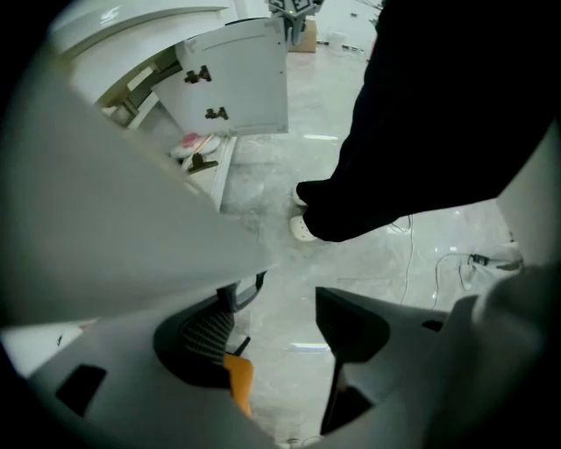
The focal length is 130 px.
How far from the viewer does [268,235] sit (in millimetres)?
647

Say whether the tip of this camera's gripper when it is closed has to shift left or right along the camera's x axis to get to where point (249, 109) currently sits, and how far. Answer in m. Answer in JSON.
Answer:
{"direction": "left", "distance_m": 0.130}

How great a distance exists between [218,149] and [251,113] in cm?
21.6

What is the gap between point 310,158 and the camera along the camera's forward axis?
732mm

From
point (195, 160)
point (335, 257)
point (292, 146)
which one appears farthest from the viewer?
point (292, 146)

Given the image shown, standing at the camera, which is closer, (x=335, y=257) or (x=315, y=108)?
(x=335, y=257)

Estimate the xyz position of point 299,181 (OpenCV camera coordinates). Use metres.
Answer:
(0.107, -0.241, 0.702)

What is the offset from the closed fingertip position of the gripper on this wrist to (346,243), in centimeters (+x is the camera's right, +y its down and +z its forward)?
(32.6, 3.9, 50.7)

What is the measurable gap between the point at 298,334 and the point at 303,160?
939 millimetres

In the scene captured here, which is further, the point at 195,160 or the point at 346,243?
the point at 346,243

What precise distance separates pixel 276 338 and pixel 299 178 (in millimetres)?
841

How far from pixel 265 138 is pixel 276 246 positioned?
0.713 m

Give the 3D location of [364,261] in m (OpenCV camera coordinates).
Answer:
(0.427, 0.188, 0.591)

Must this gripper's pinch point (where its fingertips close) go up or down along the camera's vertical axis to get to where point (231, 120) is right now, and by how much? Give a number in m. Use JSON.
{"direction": "up", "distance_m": 0.510}

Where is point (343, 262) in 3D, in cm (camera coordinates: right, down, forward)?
(30.9, 18.5, 59.8)

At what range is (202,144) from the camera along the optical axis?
0.513 m

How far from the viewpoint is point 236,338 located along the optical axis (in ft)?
1.737

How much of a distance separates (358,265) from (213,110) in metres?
0.975

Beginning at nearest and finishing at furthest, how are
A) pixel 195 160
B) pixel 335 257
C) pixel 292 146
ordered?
pixel 195 160 → pixel 335 257 → pixel 292 146

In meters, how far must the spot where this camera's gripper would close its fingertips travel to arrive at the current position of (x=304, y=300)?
0.558

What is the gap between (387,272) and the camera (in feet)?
1.871

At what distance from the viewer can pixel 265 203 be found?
685 millimetres

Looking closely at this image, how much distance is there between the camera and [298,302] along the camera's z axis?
0.567 m

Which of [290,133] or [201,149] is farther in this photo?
[290,133]

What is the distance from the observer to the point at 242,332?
536 millimetres

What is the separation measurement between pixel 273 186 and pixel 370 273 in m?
0.690

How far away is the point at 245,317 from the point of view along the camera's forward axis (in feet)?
1.823
